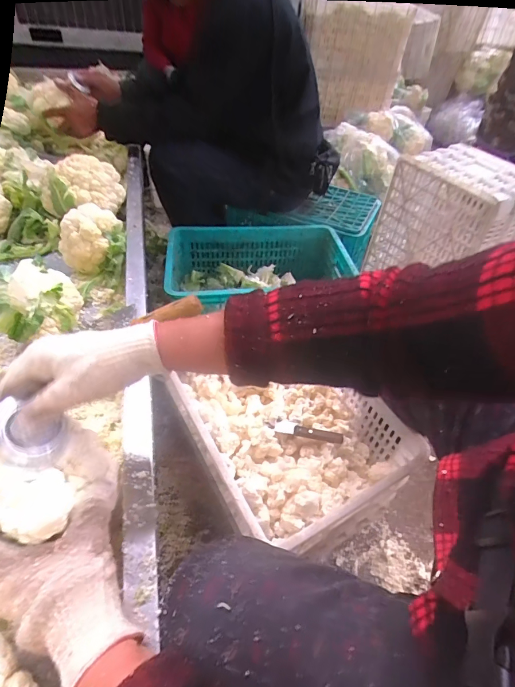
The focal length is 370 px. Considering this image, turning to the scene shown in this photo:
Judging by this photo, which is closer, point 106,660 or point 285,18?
point 106,660

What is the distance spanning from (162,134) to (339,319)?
1.014 metres

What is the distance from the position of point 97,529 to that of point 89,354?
151mm

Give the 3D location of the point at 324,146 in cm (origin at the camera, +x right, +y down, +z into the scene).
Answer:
(23.4, -69.1, 131.5)

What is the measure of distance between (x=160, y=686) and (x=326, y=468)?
52.6 centimetres

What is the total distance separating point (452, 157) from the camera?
105.7 centimetres

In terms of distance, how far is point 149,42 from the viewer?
5.925 ft

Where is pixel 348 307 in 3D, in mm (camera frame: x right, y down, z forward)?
(78, -31, 323)

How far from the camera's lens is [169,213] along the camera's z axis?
135.4 centimetres

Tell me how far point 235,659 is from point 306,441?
0.500 meters

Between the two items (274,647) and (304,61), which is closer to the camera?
(274,647)

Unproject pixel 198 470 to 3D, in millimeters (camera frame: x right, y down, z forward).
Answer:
(-142, 303, 895)

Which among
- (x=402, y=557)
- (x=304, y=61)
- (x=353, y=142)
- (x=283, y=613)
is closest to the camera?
(x=283, y=613)

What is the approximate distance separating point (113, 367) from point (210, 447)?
0.344m

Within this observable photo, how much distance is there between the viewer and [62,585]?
291 mm

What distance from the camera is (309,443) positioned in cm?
76.9

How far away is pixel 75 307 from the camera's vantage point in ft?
2.036

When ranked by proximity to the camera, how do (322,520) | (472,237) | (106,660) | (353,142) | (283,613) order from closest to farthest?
(106,660), (283,613), (322,520), (472,237), (353,142)

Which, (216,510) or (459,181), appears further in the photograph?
(459,181)

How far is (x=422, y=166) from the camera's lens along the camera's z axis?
105.4 centimetres

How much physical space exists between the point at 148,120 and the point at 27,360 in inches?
39.71

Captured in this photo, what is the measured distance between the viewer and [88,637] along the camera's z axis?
0.905 ft

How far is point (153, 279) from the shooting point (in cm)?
140.0
